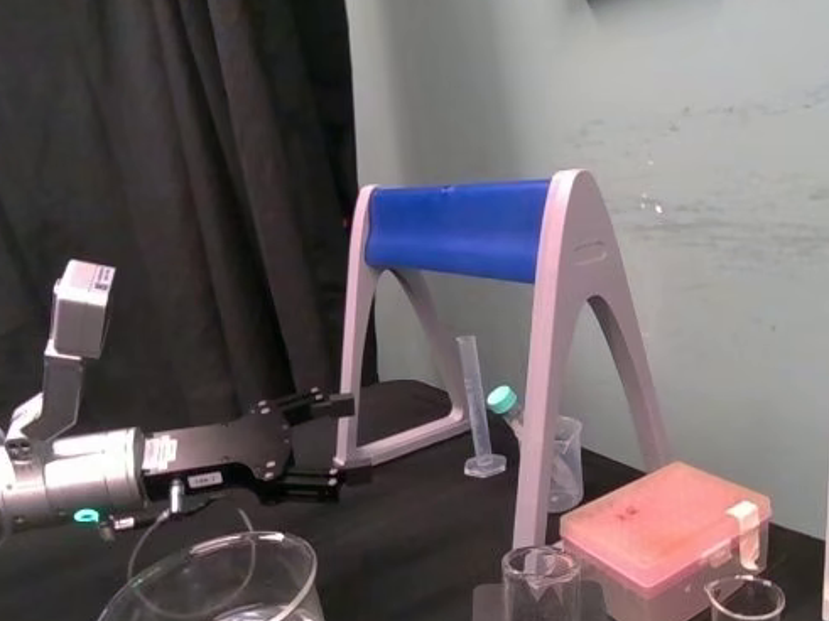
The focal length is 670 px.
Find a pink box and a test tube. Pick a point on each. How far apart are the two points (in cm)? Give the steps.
Pink box: pixel (681, 529), depth ≈ 41.7 cm
Test tube: pixel (485, 464), depth ≈ 64.9 cm
Offset in the image plane ≈ 12.8 cm
Depth offset = 64.9 - 41.7 = 23.2 cm
Distance = √(offset in the image plane² + depth offset²) = √(12.8² + 23.2²) = 26.5 cm
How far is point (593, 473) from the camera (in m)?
0.612
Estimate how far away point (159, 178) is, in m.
1.104
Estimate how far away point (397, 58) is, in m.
1.258
